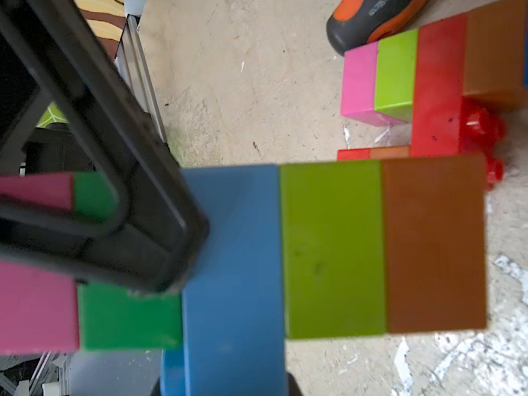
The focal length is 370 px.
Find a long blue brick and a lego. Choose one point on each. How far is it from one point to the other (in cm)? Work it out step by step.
Long blue brick: pixel (232, 293), depth: about 7.0 cm
Lego: pixel (331, 194), depth: about 7.0 cm
Offset across the image: about 2.6 cm
Depth offset = 7.0 - 7.0 = 0.0 cm
Total distance = sqrt(offset across the image^2 + depth offset^2) = sqrt(2.6^2 + 0.0^2) = 2.6 cm
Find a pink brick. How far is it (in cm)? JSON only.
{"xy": [361, 58], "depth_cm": 18.4}
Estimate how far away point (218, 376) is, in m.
0.071
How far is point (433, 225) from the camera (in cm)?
7.0
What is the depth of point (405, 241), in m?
0.070
